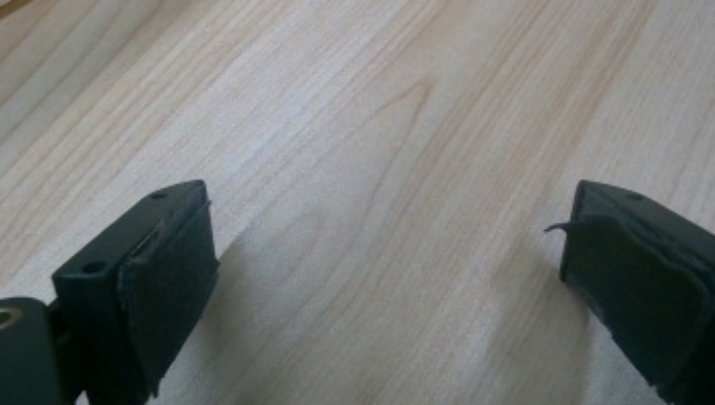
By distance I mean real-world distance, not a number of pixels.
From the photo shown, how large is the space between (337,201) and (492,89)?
2.13 inches

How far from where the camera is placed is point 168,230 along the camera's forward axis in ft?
0.240

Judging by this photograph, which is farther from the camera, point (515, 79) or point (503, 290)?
point (515, 79)

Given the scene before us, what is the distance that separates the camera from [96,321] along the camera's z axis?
0.061 m

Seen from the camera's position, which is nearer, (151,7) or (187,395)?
(187,395)

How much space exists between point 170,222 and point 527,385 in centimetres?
7.6

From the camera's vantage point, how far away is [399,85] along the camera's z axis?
124 mm

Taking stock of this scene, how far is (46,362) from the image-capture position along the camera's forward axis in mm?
53

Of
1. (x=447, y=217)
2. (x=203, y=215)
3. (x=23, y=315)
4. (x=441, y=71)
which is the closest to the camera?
(x=23, y=315)

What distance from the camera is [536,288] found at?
99 mm

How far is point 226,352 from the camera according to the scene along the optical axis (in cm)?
9.3

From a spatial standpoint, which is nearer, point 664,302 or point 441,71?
point 664,302

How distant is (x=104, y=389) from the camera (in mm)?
64

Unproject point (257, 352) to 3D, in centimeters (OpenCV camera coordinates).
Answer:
(-2.1, 3.1, 9.3)

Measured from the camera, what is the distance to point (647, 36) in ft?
0.438

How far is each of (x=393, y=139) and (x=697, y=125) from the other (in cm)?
8.1

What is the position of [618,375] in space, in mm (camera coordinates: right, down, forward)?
(54, 36, 91)

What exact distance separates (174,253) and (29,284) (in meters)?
0.050

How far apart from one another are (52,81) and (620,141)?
15.4 centimetres

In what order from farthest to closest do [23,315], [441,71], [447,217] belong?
[441,71] > [447,217] > [23,315]

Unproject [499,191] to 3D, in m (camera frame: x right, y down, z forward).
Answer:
(0.035, -0.003, 0.110)

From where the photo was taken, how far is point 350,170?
4.42 inches

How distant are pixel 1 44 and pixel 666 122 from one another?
188 millimetres
